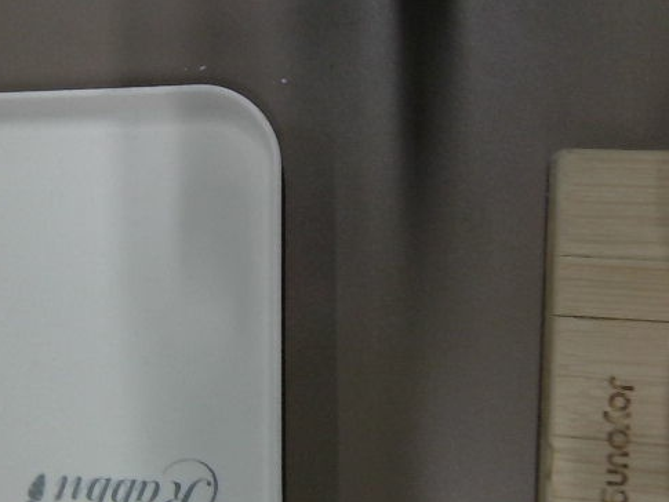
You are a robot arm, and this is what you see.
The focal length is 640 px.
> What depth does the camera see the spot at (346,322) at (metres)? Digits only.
0.26
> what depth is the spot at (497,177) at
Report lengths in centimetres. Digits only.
26
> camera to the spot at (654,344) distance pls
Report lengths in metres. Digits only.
0.24
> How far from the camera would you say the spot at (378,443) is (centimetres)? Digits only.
26
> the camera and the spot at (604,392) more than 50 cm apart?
No.
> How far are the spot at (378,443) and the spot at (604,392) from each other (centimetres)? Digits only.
9
